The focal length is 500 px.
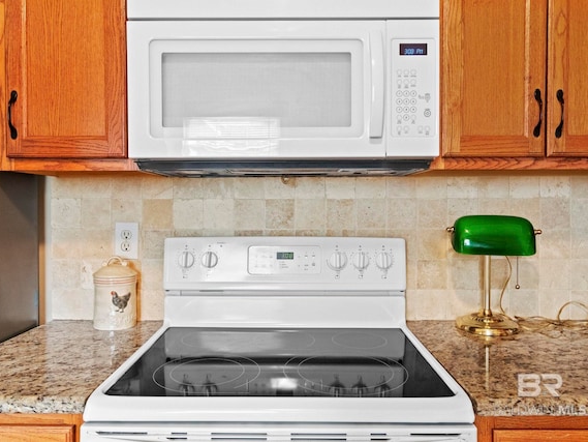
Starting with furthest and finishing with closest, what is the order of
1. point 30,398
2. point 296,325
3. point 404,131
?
point 296,325 > point 404,131 > point 30,398

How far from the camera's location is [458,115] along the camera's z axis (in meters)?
1.31

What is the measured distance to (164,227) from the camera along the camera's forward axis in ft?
5.44

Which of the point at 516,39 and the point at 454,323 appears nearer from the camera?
the point at 516,39

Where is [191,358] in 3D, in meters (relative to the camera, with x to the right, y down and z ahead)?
(-0.27, 0.36, 1.32)

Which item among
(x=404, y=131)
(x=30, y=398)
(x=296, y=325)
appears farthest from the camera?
(x=296, y=325)

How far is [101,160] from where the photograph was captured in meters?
1.34

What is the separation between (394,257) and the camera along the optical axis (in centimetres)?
159

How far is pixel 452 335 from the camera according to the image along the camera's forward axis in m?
1.49

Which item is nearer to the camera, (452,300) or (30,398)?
(30,398)

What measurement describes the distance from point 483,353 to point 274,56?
0.95 metres

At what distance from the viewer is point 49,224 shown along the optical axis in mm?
1670

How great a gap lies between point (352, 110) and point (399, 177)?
429 millimetres

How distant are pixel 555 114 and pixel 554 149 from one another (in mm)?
92

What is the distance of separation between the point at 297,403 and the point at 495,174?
3.41 feet

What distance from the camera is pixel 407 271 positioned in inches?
65.2

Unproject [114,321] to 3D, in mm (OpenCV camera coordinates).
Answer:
(-556, 310, 1540)

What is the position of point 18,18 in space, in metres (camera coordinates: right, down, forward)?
(-0.73, -0.54, 1.31)

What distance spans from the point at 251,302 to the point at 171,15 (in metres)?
0.87

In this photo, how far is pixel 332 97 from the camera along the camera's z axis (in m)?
1.30

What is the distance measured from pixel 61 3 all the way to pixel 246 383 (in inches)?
42.6

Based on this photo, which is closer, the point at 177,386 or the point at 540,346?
the point at 177,386

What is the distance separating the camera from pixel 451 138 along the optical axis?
1.31 m
